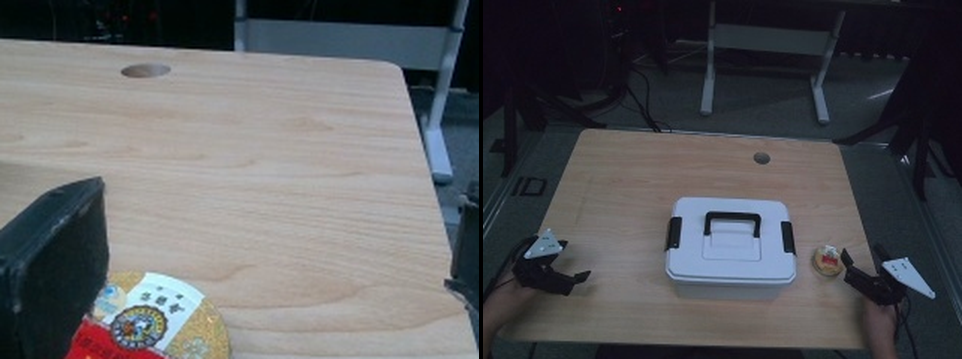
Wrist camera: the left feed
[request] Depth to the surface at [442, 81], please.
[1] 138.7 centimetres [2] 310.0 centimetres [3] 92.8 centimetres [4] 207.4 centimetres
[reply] [1]
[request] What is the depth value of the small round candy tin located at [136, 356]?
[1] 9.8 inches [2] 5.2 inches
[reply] [2]
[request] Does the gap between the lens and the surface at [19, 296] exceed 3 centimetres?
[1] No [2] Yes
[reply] [2]
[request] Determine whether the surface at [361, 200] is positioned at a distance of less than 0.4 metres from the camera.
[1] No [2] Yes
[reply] [2]
